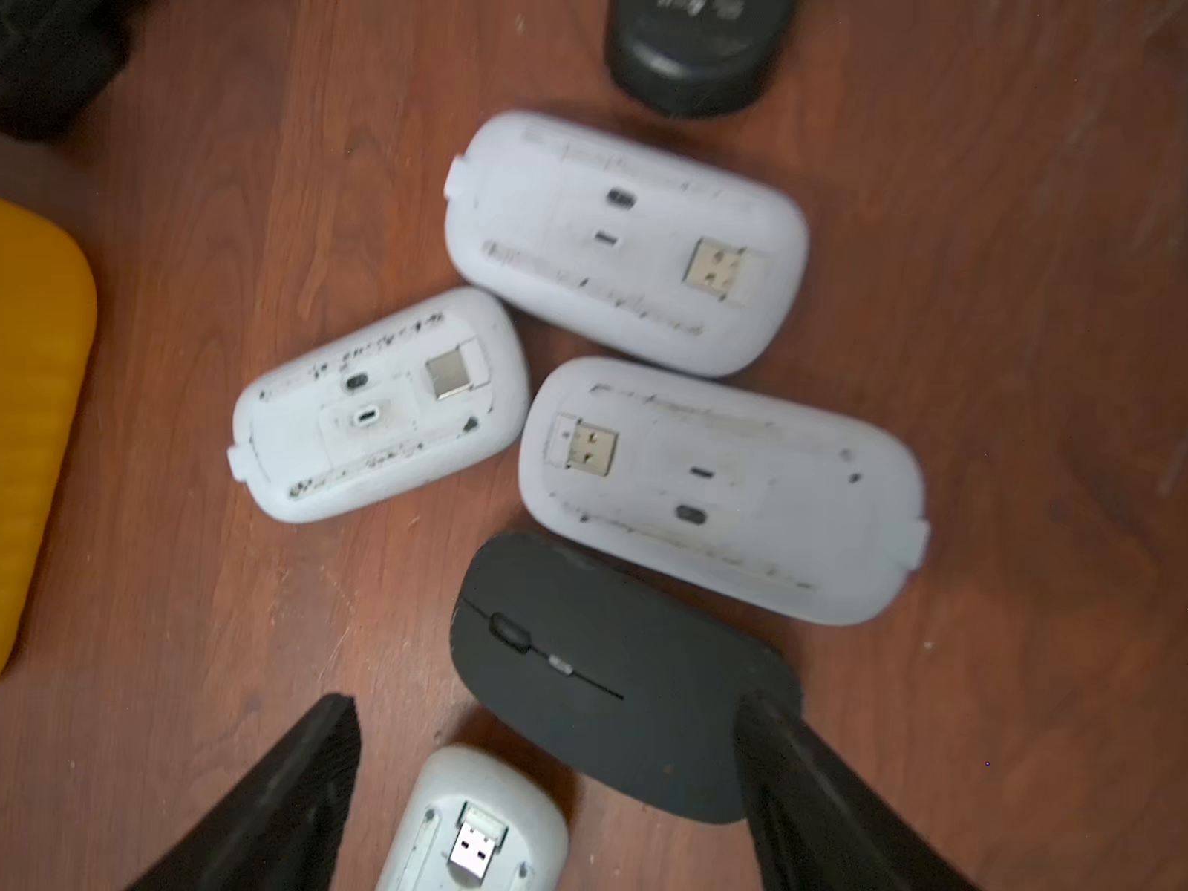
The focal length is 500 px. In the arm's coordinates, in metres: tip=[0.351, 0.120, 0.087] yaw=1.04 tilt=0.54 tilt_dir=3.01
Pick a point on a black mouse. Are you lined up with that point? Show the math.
Black mouse: at (603, 678)
Going straight down, the gripper lands at: (601, 613)
Offset right in the image ≈ 0.001 m
Offset up in the image ≈ -0.019 m
Image right, in the arm's axes = (cos(yaw), sin(yaw)) = (cos(1.04), sin(1.04)) = (0.506, 0.862)
Image up, in the arm's axes = (-sin(yaw), cos(yaw)) = (-0.862, 0.506)
Move = offset right * image right + offset up * image up = 0.001 * (0.506, 0.862) + (-0.019) * (-0.862, 0.506) = (0.017, -0.009) m
Target = tip + move = (0.351, 0.120) + (0.017, -0.009) = (0.368, 0.111) m
Distance to move = sqrt(0.017^2 + (-0.009)^2) = 0.019 m
Lined up (within 0.02 m)? 0.019 < 0.02, so yes
